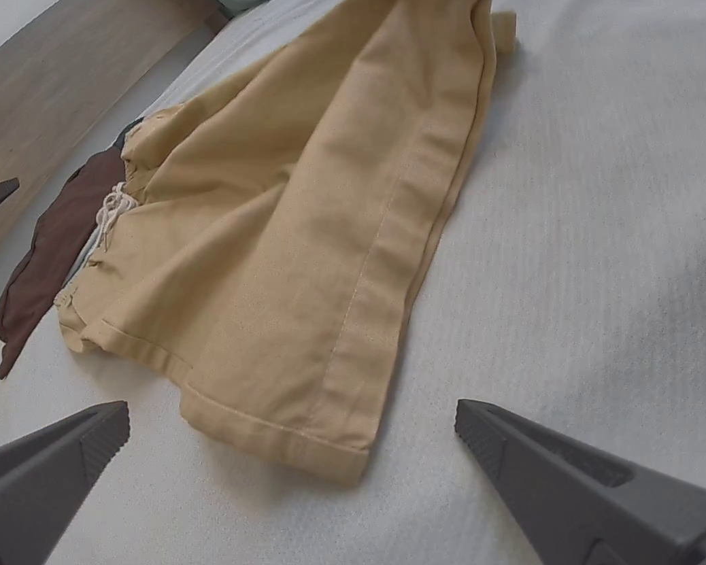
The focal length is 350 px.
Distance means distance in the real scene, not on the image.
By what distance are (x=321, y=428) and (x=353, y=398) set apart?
1.4 centimetres

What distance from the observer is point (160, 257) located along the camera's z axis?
270 mm

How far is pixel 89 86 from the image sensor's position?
2.541ft

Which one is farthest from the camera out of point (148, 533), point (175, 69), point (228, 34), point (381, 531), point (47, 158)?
point (175, 69)

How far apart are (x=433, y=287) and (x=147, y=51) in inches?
51.54

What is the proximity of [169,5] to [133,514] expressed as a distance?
1.474 meters

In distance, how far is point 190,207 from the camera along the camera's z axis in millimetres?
274

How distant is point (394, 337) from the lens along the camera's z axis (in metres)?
0.121

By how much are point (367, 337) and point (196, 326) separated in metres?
0.116

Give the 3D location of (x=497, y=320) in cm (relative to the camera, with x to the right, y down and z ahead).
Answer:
(4.6, 1.3, 11.2)

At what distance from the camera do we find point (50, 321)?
0.359 m

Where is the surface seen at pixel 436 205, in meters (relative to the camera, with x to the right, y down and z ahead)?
(0.034, -0.030, 0.139)

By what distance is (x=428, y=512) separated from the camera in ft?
0.303

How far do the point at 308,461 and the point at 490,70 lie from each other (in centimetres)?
17.1

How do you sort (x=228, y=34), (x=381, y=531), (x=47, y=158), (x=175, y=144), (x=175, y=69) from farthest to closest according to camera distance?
(x=175, y=69), (x=228, y=34), (x=47, y=158), (x=175, y=144), (x=381, y=531)

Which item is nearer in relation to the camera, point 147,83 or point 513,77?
point 513,77

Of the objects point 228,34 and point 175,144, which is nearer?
point 175,144

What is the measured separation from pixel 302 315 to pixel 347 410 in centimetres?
3.3

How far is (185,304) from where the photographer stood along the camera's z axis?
188 millimetres

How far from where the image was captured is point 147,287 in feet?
0.587

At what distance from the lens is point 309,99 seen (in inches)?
7.14

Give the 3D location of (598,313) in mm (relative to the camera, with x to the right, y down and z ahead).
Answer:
(72, 11, 95)

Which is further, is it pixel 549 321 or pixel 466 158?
pixel 466 158
